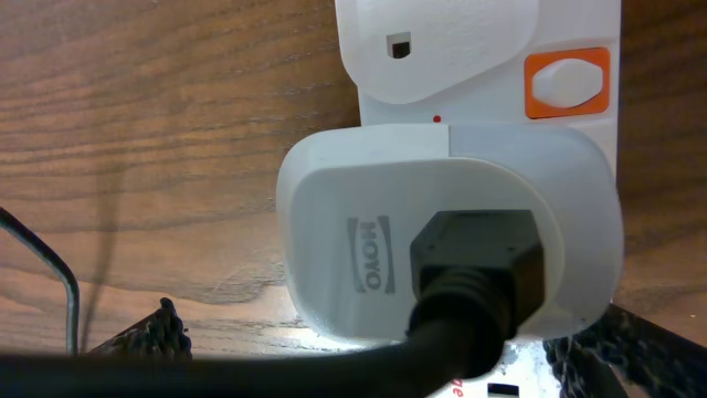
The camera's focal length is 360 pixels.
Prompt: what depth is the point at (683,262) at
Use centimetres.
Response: 10.8 centimetres.

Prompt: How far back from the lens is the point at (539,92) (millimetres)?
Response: 85 millimetres.

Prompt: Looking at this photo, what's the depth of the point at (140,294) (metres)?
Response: 0.171 metres.

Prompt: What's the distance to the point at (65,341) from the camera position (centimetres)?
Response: 19.4 centimetres.

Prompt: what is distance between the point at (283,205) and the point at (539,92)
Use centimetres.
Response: 6.6 centimetres.

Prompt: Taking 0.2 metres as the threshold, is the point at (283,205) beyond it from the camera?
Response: No.

